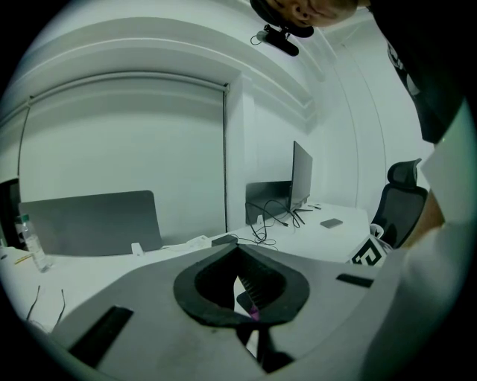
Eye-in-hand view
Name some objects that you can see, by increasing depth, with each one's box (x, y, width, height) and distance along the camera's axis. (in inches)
1. gray smartphone: [320, 219, 23, 9]; 22.7 in
2. gray desk divider: [246, 181, 45, 44]; 25.2 in
3. black computer monitor: [289, 141, 24, 69]; 25.9 in

